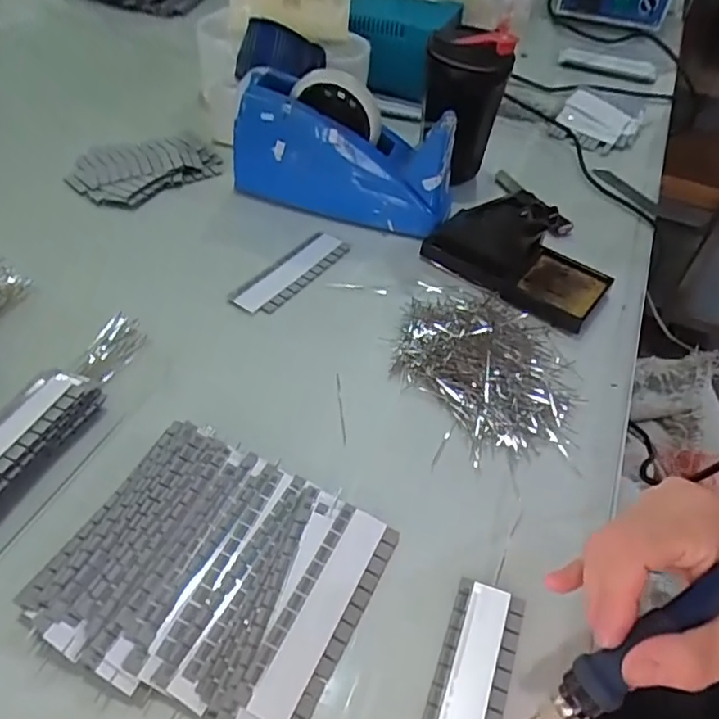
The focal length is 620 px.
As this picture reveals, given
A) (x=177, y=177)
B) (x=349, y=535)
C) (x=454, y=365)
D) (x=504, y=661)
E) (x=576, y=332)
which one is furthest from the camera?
(x=177, y=177)

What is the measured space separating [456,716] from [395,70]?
70.6 cm

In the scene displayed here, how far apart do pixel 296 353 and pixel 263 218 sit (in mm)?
186

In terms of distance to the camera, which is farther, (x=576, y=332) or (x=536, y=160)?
(x=536, y=160)

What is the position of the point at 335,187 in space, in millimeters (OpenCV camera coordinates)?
(-23, -164, 588)

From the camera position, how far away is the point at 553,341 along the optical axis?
516mm

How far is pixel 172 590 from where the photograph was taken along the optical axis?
1.109 feet

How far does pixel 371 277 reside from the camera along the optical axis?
548 millimetres

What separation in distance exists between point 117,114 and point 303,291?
625 millimetres

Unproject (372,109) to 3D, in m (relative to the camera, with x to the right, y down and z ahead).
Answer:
(0.011, -0.222, 0.545)

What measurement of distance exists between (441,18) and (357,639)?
2.100 ft

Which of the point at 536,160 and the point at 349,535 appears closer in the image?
the point at 349,535

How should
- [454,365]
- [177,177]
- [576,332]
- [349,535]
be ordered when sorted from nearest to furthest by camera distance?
[349,535], [454,365], [576,332], [177,177]

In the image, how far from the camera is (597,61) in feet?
2.944

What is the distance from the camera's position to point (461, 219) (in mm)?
560

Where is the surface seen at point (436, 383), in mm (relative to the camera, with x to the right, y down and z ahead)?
(59, 18, 466)

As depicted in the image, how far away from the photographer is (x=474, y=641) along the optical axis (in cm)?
34.2

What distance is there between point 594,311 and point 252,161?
34.2 centimetres

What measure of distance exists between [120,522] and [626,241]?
21.36 inches

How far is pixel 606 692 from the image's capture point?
0.260m

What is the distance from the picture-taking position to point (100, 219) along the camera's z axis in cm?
57.1

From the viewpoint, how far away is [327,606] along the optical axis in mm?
347
